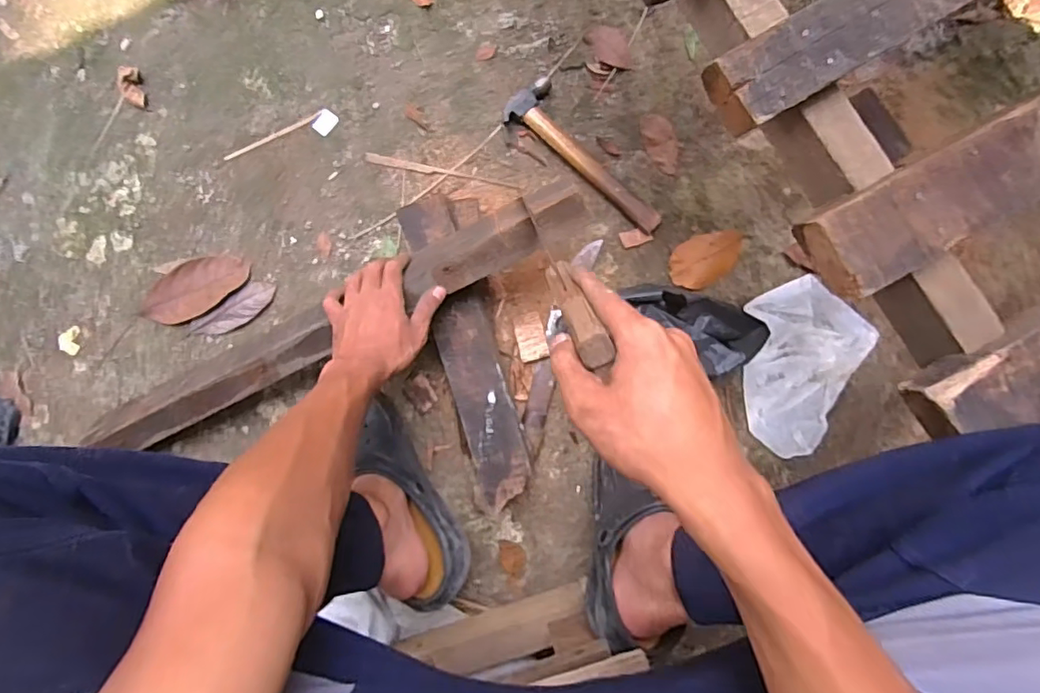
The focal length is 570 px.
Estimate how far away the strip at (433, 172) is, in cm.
74.4
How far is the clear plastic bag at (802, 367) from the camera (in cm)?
72.1
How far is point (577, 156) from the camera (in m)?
0.72
